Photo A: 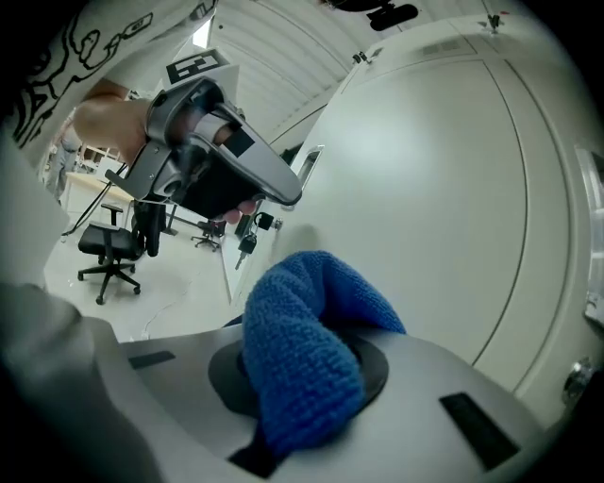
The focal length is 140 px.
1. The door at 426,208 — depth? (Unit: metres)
0.072
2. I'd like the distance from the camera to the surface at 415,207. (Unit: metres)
0.078
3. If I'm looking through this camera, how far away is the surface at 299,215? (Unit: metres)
0.177
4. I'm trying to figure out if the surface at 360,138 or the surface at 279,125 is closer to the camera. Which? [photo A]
surface at 360,138
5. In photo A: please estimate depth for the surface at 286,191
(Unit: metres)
0.112
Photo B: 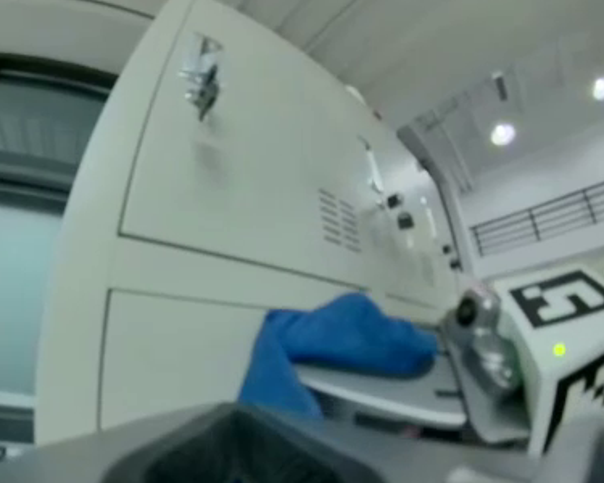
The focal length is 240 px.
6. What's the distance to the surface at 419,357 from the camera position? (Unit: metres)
0.123
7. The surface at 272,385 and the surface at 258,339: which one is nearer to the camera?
surface at 272,385
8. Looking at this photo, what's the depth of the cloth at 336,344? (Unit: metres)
0.126
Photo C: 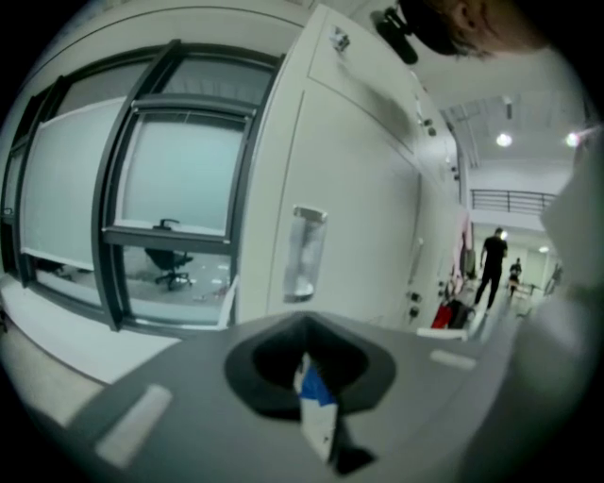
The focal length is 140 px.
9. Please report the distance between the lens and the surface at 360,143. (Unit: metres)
0.169
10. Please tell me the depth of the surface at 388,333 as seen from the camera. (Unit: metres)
0.058
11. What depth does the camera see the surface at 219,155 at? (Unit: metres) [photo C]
0.682
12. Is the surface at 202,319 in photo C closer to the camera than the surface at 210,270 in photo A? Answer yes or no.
yes
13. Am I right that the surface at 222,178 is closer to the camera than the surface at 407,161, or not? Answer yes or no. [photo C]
no
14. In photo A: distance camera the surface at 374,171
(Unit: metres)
0.111
